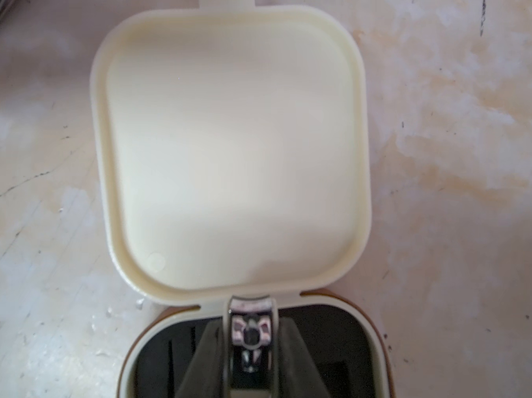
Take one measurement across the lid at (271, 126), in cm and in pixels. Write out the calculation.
Actual size ≈ 13.8 cm
Endpoints: (97, 146), (366, 116)
Apparent size = sqrt((366 - 97)^2 + (146 - 116)^2) = 271 px
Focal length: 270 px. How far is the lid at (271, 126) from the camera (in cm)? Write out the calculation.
Distance from the camera = focal length * actual size / apparent size = 270 * 13.8 / 271 = 13.7 cm
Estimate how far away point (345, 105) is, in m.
0.143
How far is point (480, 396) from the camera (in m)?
0.132
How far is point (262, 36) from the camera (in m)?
0.139
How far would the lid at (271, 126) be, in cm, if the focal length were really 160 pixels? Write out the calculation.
Distance from the camera = focal length * actual size / apparent size = 160 * 13.8 / 271 = 8.1 cm
